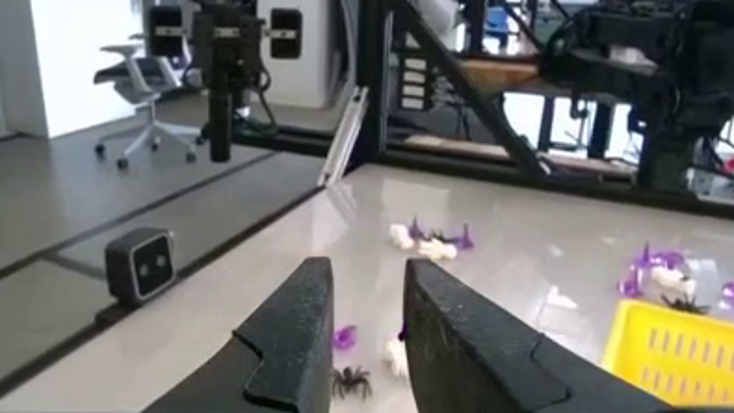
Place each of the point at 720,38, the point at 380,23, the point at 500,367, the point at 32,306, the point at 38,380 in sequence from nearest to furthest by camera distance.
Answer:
the point at 500,367 → the point at 38,380 → the point at 720,38 → the point at 380,23 → the point at 32,306

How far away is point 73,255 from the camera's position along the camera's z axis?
7.232 feet

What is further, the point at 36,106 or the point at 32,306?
the point at 36,106

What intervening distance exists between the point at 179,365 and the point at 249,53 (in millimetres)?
497

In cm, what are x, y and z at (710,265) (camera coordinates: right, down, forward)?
(30.8, 5.2, 56.5)

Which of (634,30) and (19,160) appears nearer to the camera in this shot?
(634,30)

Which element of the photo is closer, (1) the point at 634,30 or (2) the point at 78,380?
(2) the point at 78,380

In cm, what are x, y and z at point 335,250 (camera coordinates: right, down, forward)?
(-3.1, 4.0, 56.4)

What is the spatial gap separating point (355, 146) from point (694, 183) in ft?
1.372

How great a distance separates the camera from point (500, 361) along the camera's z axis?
0.072 meters

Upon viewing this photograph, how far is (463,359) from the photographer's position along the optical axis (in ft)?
0.256

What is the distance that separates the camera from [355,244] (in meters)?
0.578

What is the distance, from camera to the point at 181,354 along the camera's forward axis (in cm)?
39.0

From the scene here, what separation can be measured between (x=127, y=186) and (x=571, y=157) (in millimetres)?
2510

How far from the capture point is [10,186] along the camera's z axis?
9.317ft

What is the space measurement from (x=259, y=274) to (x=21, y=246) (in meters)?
2.127

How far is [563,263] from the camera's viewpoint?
0.572 metres

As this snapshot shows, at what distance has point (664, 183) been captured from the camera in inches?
28.74

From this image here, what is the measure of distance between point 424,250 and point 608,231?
21.1cm

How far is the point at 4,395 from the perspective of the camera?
346mm

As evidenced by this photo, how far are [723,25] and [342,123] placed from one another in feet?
1.433

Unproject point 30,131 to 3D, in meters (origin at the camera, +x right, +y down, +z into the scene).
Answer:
(-2.006, -0.448, 3.440)

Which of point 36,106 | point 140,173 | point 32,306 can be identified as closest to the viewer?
point 32,306
